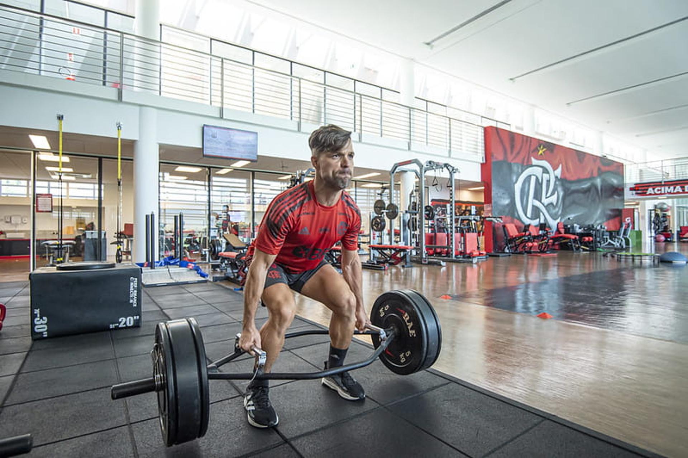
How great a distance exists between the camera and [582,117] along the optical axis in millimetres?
12969

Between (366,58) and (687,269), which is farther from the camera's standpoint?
(366,58)

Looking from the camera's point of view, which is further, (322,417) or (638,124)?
(638,124)

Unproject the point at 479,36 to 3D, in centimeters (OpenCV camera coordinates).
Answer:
(292, -415, 777)

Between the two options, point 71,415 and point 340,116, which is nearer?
point 71,415

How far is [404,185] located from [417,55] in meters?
3.14

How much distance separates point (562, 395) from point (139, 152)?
569cm

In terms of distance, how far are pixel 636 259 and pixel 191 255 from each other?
9771 millimetres

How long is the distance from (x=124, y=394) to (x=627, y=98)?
14670 millimetres

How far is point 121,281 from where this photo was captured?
2445mm

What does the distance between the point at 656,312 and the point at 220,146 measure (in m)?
5.71

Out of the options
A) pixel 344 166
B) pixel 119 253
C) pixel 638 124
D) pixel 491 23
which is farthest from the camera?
pixel 638 124

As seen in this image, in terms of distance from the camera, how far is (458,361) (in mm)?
1850

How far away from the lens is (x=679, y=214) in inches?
766

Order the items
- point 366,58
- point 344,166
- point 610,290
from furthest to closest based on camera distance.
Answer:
1. point 366,58
2. point 610,290
3. point 344,166

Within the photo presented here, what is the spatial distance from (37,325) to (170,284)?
2118 millimetres

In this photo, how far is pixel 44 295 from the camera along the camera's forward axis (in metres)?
2.22

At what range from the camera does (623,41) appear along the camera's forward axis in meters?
8.02

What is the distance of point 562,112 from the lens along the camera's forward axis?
494 inches

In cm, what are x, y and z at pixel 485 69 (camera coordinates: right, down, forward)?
(367, -415, 938)

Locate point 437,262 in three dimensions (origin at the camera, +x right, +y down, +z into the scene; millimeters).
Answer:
(1725, 624, 6625)

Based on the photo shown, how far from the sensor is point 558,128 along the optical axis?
14250 millimetres

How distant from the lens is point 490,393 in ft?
4.82
